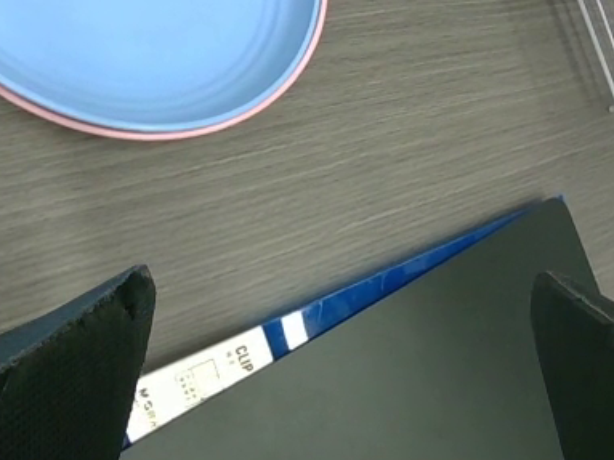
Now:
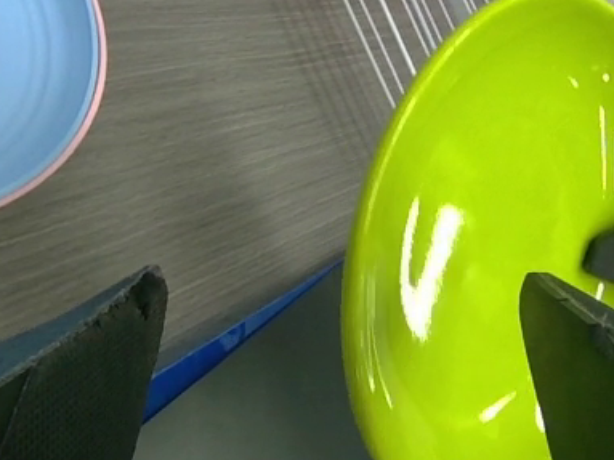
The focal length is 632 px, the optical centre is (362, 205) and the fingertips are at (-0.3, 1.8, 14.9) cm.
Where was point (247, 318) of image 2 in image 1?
[432, 249]
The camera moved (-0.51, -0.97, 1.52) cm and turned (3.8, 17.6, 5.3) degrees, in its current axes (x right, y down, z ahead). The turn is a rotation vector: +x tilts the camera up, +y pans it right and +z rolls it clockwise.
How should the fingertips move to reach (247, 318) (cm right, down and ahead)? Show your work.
In image 1: (432, 249)
Lens distortion: small
Corrected for the turn = (432, 249) rotated by (-3.8, -17.6, -5.3) degrees = (242, 295)
Shift in y = 295 − 318 = -23 px
Pixels from centre = 295 − 205 = 90 px
Depth = (focal length × move down − pixels from centre × move ahead) ÷ shift = (632 × (-0.97) − 90 × 1.52) ÷ (-23) = (-613.04 − 136.8) ÷ (-23) = -749.84 ÷ (-23) = 32.6 cm
Right of the camera = (x − centre x) × depth ÷ focal length = (247 − 362) × 32.6 ÷ 632 = -5.9 cm
Down from the camera = (y − centre y) × depth ÷ focal length = (318 − 205) × 32.6 ÷ 632 = 5.8 cm
Offset = (right, down, depth) − fingertips = (-5.9, 5.8, 32.6) − (-0.3, 1.8, 14.9) = (-5.6, 4.0, 17.7) cm
Is that point where the fingertips would close? no
